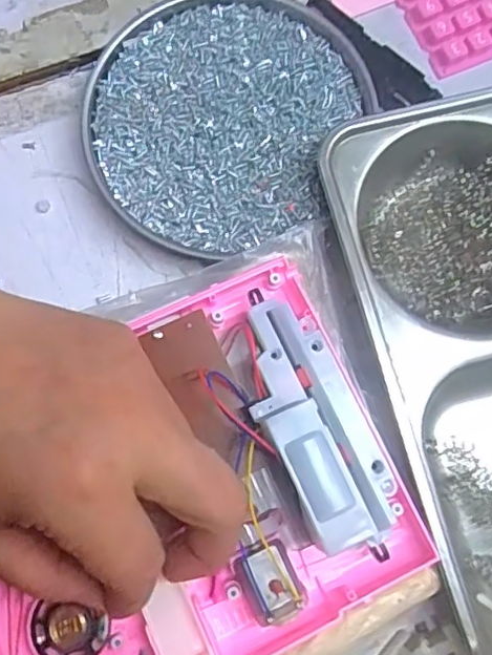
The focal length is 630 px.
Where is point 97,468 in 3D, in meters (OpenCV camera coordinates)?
(-0.042, 0.039, 0.178)

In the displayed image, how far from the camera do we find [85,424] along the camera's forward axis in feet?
0.591

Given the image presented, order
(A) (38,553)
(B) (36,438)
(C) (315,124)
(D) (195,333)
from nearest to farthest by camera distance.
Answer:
1. (B) (36,438)
2. (A) (38,553)
3. (D) (195,333)
4. (C) (315,124)

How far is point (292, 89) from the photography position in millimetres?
304

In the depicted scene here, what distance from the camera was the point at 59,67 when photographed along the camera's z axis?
31.3cm

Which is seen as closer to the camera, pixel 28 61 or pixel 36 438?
pixel 36 438

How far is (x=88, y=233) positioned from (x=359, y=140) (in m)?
0.136

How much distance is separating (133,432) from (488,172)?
0.672 ft

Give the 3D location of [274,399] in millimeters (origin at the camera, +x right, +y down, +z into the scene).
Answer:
(10, 27, 237)

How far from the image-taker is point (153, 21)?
30.1cm

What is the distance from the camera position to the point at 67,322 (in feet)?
0.693

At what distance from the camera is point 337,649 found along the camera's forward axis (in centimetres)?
23.7

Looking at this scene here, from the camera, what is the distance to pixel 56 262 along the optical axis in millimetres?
299

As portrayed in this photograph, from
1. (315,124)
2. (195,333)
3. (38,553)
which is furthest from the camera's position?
(315,124)

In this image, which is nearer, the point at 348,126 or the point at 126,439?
the point at 126,439

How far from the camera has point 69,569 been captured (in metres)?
0.211

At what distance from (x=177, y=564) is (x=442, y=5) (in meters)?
0.298

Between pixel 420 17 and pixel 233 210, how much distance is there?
0.491 ft

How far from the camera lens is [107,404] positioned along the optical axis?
0.613 ft

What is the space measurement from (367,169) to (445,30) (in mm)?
106

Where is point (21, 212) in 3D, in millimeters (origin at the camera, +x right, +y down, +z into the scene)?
(-109, -56, 301)

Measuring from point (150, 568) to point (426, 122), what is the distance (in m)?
0.219

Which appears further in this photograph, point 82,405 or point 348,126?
point 348,126
